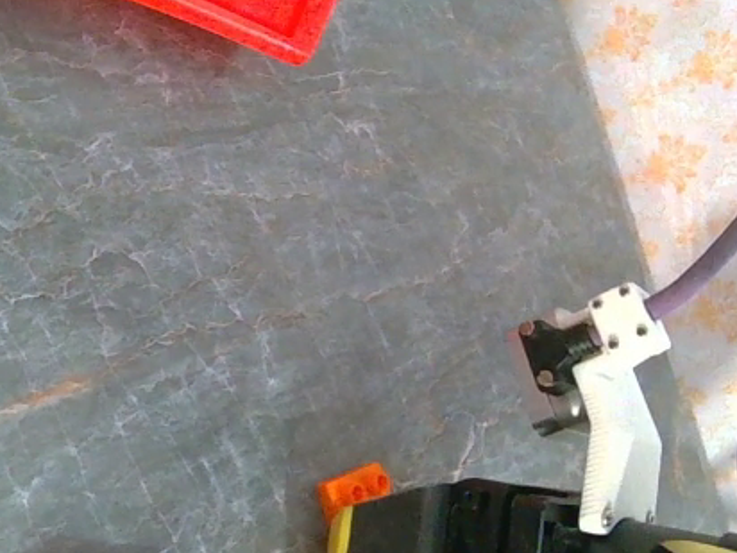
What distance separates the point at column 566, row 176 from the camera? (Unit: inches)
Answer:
The depth is 23.1 in.
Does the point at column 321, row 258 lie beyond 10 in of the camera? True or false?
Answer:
True.
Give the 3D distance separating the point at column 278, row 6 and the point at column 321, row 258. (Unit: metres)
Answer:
Close to 0.112 m.
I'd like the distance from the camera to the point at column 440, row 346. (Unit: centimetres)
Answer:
I'd say 38.0 cm.
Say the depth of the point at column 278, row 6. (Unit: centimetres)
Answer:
The depth is 30.5 cm.
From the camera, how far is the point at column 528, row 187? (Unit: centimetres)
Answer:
52.6 cm or so.
